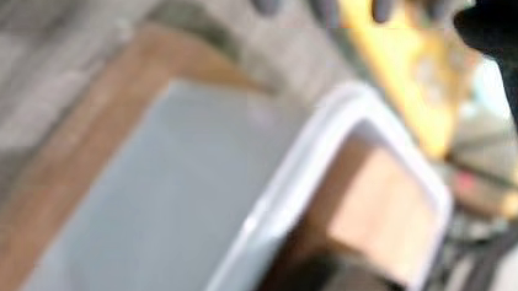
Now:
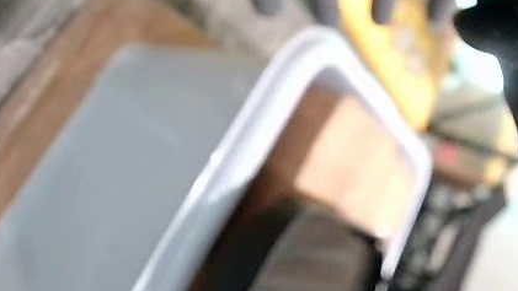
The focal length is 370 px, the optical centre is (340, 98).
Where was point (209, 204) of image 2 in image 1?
[253, 252]
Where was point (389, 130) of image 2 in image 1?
[415, 174]
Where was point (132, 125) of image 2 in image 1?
[177, 163]
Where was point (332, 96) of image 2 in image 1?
[366, 147]
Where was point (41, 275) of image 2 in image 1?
out of view
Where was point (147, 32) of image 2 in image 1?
[189, 69]
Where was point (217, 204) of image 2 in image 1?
[260, 252]
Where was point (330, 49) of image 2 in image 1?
[364, 102]
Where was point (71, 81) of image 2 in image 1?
[119, 113]
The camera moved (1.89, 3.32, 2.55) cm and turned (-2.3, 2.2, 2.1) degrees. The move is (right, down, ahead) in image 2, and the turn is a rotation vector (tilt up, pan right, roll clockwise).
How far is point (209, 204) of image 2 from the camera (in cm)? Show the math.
Match in image 1: (253, 252)
Lens distortion: small
With the camera's turn undone = (253, 252) rotated by (2.3, -2.2, -2.1) degrees = (245, 240)
Shift in x = 245 - 209 = 36 px
Pixels from centre = 245 - 340 = -95 px
Depth = (focal length * move right - pixels from centre * move ahead) / shift = (370 * 1.89 - (-95) * 2.55) / 36 = (699.3 - (-242.25)) / 36 = 941.55 / 36 = 26.2 cm
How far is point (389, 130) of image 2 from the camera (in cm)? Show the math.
Match in image 1: (415, 174)
Lens distortion: small
With the camera's turn undone = (415, 174) rotated by (2.3, -2.2, -2.1) degrees = (402, 156)
Shift in y = 156 - 130 = 26 px
Pixels from centre = 156 - 98 = 58 px
Depth = (focal length * move down - pixels from centre * move ahead) / shift = (370 * 3.32 - 58 * 2.55) / 26 = (1228.4 - 147.9) / 26 = 1080.5 / 26 = 41.6 cm
